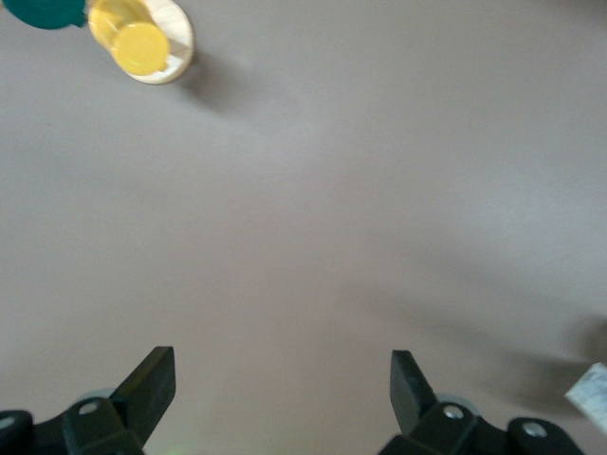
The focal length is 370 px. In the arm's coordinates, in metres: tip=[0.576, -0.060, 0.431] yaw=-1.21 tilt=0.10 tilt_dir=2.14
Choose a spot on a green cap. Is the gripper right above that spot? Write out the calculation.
Green cap: at (49, 16)
Going straight down, the gripper lands at: (327, 240)
Error right in the picture ≈ -0.230 m
Error up in the picture ≈ 0.237 m
Picture right, in the arm's axes = (cos(yaw), sin(yaw)) = (cos(-1.21), sin(-1.21)) = (0.353, -0.936)
Picture up, in the arm's axes = (-sin(yaw), cos(yaw)) = (0.936, 0.353)
Move = error right × picture right + error up × picture up = -0.230 × (0.353, -0.936) + 0.237 × (0.936, 0.353) = (0.141, 0.299) m
Goal = tip + move = (0.576, -0.060) + (0.141, 0.299) = (0.717, 0.239) m
Distance to move = √(0.141² + 0.299²) = 0.331 m
Lined up (within 0.02 m)? 0.331 ≥ 0.02, so no
